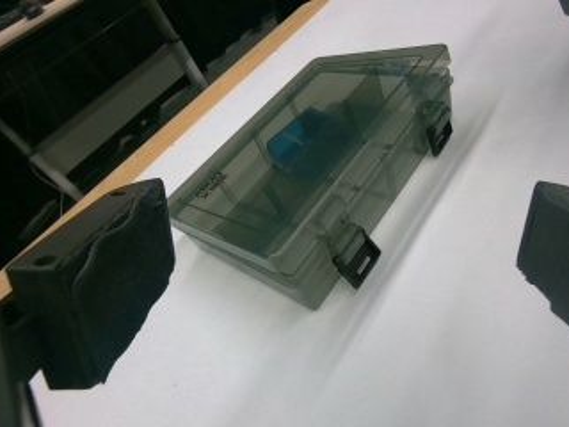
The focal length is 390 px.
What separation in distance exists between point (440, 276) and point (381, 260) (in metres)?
0.037

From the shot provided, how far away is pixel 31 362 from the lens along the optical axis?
6.7cm

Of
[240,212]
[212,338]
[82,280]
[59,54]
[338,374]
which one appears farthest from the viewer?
[59,54]

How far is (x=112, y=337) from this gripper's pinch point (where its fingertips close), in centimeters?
6.6

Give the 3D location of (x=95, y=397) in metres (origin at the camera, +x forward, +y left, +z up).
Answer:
(0.255, 0.120, -0.117)

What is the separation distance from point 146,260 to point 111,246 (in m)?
0.012

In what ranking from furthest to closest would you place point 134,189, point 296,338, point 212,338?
1. point 212,338
2. point 296,338
3. point 134,189

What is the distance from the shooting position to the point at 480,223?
0.224 meters

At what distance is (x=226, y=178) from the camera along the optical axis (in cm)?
31.5

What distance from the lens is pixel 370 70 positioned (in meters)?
0.309

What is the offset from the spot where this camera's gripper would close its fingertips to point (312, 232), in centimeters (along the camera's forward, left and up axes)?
(9.3, 0.5, -0.8)

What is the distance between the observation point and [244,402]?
210 millimetres

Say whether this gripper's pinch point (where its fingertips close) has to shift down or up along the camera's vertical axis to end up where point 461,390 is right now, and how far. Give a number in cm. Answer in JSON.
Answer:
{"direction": "down", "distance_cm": 7.9}

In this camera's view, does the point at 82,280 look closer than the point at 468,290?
Yes

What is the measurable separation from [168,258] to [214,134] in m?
0.355

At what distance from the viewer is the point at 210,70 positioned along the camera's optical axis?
223.4cm

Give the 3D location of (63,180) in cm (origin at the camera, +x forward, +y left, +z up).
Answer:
(157.2, 85.5, 12.8)

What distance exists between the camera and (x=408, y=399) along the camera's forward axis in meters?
0.178

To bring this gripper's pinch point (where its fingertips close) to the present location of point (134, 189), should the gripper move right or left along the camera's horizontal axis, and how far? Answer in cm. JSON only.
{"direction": "left", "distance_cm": 5.4}

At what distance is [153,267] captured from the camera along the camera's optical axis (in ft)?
0.294

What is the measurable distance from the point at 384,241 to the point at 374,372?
0.275 ft

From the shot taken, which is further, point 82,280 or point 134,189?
point 134,189

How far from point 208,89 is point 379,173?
16.29 inches

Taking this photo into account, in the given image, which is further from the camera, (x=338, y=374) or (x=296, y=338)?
(x=296, y=338)

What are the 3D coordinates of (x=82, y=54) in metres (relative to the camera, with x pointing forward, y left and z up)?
(1.734, 0.865, 0.686)

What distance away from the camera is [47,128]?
1.713 meters

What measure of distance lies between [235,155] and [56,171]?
4.911 ft
